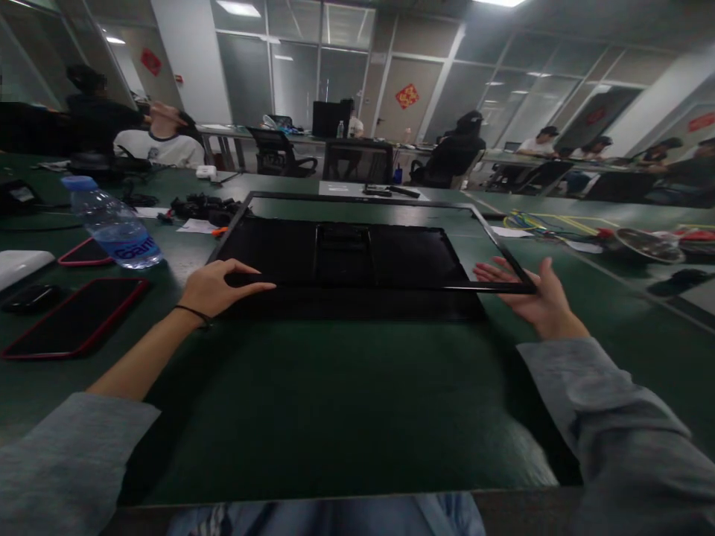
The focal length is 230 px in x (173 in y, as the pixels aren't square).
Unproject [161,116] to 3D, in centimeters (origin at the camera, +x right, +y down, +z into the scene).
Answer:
(-119.2, -121.5, 128.4)

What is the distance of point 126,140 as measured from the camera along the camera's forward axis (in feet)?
4.37

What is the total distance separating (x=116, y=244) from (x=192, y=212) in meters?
0.29

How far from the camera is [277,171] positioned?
95.18 inches

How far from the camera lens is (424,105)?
16.820ft

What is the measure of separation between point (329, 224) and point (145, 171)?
3.360 feet

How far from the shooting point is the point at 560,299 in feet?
1.14

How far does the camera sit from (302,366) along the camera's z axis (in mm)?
285

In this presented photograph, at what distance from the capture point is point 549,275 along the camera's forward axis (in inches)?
14.37

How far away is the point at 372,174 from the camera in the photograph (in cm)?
454.4

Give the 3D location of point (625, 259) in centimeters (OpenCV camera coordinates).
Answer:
(77.0, -3.3, 73.9)

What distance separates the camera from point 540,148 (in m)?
4.41

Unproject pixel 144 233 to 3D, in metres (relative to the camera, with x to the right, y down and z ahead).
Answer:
(-0.385, -0.083, 0.382)

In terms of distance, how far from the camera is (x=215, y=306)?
0.27 m
